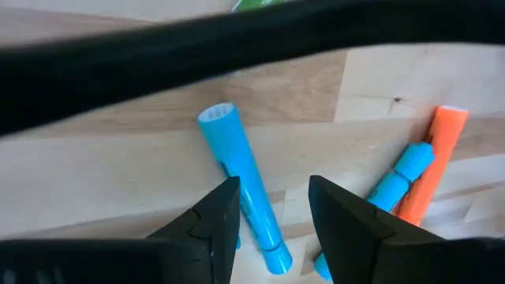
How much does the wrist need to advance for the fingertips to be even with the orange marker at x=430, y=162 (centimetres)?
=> 6.9 centimeters from the fingertips.
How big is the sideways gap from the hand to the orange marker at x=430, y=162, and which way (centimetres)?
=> From here, 11.5 centimeters right.
